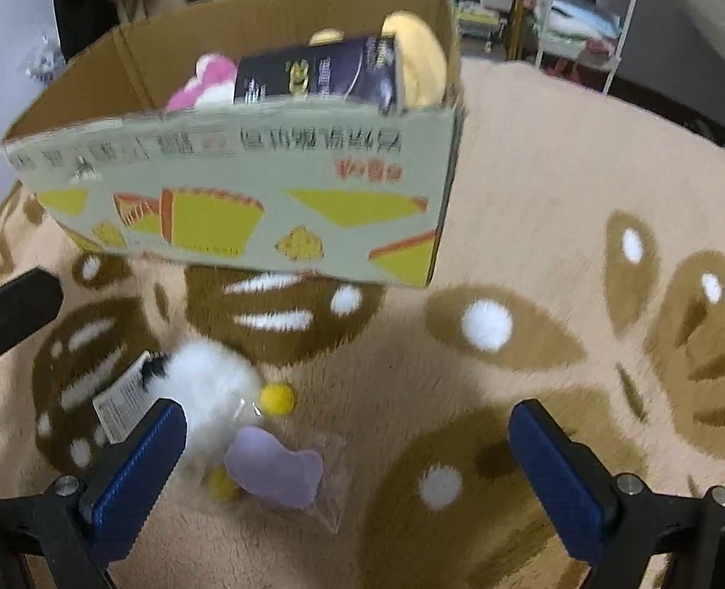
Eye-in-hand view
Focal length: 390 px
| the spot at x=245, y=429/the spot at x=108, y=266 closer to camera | The spot at x=245, y=429 |
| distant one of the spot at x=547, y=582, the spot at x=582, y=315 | The spot at x=582, y=315 |
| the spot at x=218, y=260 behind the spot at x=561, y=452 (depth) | 13 cm |
